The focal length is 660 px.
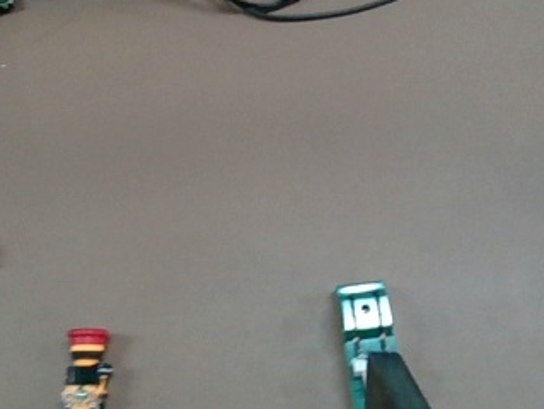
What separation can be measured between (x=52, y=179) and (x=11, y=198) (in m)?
0.048

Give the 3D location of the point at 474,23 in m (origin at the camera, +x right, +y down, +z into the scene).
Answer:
(0.222, -0.200, 0.725)

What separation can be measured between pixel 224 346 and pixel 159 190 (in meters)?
0.174

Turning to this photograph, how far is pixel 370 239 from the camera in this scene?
2.135 feet

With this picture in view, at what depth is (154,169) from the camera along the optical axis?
692 millimetres

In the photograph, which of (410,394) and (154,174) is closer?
(410,394)

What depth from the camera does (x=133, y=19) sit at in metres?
0.760

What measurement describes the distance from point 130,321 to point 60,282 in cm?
8.4

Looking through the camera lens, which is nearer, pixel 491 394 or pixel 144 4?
pixel 491 394

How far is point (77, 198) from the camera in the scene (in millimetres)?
687

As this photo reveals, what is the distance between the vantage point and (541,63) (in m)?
0.702

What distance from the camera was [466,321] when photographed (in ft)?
2.028

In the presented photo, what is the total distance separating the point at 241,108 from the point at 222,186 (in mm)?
92

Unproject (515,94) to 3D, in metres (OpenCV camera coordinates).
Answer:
(0.251, -0.115, 0.692)

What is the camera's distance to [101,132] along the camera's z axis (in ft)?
2.334

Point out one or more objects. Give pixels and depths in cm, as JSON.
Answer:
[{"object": "load switch", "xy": [365, 336], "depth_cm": 58.3}]

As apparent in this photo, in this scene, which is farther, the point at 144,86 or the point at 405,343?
the point at 144,86

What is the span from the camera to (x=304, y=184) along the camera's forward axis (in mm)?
674
